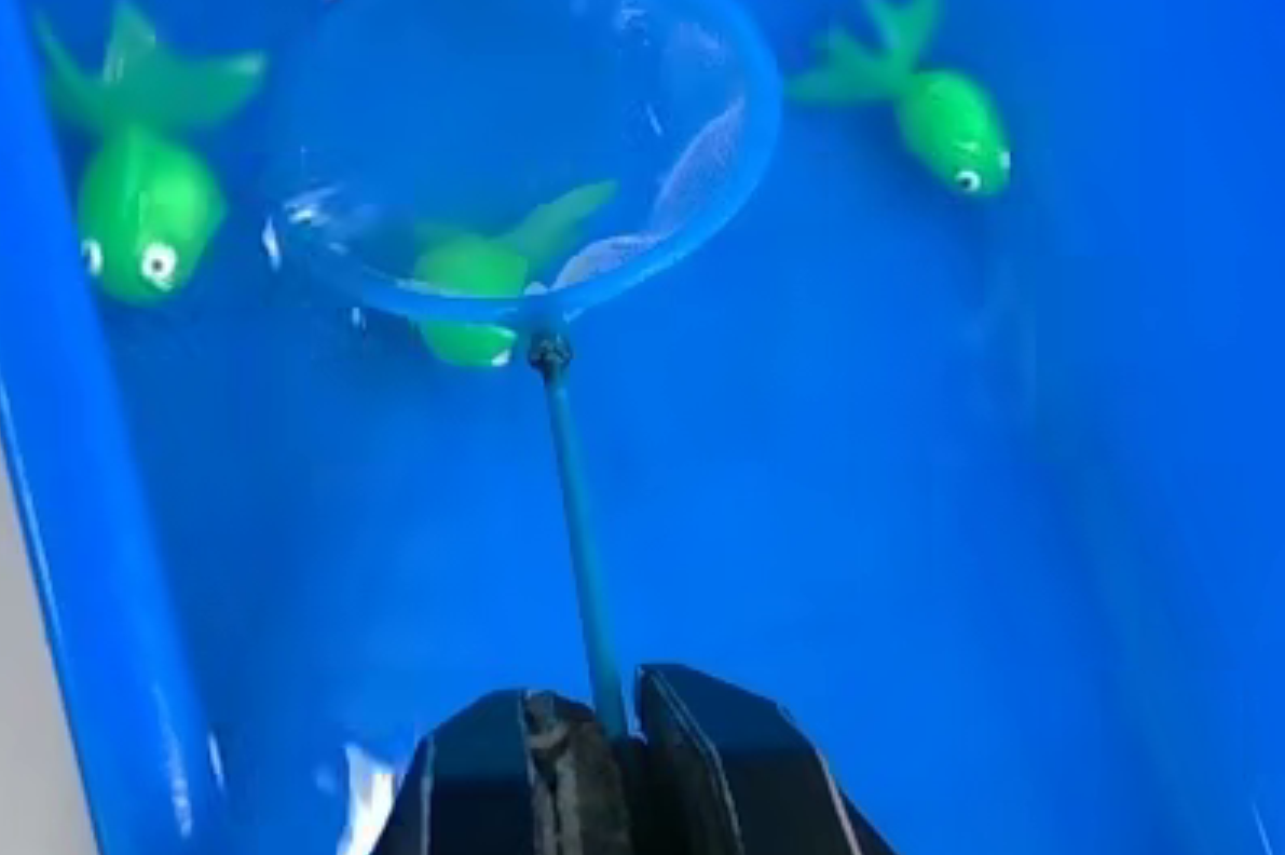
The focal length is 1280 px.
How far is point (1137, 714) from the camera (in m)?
0.195
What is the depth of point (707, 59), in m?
0.164
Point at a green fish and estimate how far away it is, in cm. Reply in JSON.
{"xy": [153, 192], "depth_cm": 16.0}
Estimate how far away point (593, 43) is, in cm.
17.0
